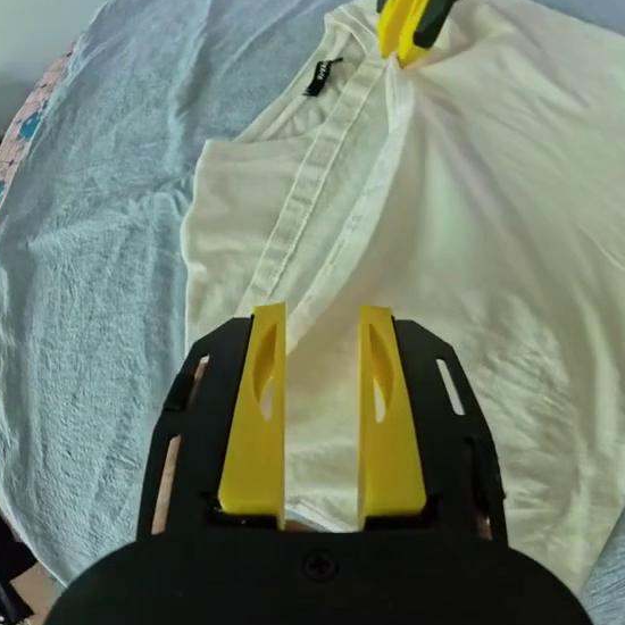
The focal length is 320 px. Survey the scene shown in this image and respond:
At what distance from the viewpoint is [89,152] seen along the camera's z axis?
377 mm

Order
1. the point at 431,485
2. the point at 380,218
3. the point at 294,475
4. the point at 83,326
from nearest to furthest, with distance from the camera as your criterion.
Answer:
the point at 431,485
the point at 294,475
the point at 380,218
the point at 83,326

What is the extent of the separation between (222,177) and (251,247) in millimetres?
84

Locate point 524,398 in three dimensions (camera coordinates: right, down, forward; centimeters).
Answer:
(17.6, 7.1, 22.7)

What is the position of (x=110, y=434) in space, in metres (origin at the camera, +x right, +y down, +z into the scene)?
(-0.219, 0.131, 0.292)

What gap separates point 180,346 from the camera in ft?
0.975

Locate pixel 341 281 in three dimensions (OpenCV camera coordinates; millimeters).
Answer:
(24, -26, 265)

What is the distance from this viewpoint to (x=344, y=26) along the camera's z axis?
33.6cm

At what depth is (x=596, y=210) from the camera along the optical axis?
9.84 inches

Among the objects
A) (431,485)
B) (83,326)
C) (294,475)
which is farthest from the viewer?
(83,326)

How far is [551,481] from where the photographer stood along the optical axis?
20.9 centimetres

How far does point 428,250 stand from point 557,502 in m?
0.260

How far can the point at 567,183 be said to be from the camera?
258mm

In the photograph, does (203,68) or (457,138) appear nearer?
(457,138)

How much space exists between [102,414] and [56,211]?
29.8 cm

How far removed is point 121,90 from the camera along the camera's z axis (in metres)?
0.397

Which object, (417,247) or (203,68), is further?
(203,68)

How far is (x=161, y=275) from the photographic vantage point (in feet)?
1.025

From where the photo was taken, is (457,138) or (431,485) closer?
(431,485)

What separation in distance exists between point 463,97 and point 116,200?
0.426 meters

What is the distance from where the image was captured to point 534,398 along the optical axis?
0.225m

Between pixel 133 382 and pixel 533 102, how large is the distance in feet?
1.812

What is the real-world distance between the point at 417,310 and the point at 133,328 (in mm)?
280
